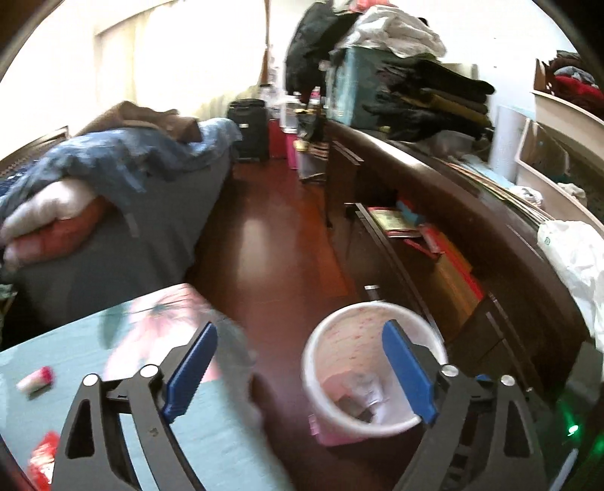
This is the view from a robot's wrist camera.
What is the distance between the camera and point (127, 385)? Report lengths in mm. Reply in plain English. In camera coordinates, point (127, 385) has a depth of 56 mm.
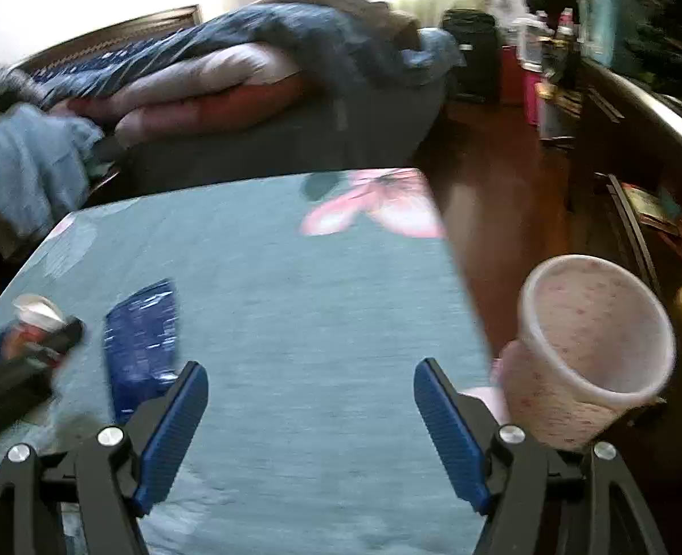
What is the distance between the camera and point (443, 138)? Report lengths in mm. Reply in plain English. In camera coordinates, point (443, 138) has a depth of 1807 mm.
